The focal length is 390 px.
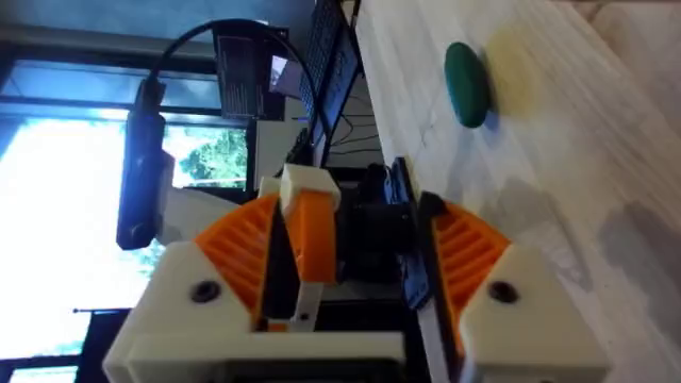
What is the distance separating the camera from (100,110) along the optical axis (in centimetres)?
309.3

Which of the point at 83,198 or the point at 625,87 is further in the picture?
the point at 83,198

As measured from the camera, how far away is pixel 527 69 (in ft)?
0.97

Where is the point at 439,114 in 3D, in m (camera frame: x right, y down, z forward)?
(0.107, -0.081, 0.439)

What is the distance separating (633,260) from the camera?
20.7 cm

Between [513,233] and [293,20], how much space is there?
3048 mm

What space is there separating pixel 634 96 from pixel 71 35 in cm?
376.4

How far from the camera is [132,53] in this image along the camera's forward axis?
3101 mm

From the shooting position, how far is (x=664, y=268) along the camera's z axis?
7.54 inches

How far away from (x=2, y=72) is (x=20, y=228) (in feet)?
4.30

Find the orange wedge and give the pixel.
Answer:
[311, 229]

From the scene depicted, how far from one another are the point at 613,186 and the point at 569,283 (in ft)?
0.23

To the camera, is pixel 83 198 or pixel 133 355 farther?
pixel 83 198

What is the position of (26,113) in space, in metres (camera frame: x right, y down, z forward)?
(-2.462, -0.559, 2.998)

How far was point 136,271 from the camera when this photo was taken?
8.442 feet

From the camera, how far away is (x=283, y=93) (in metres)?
2.22

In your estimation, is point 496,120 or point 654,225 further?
point 496,120

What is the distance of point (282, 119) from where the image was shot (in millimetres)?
2320
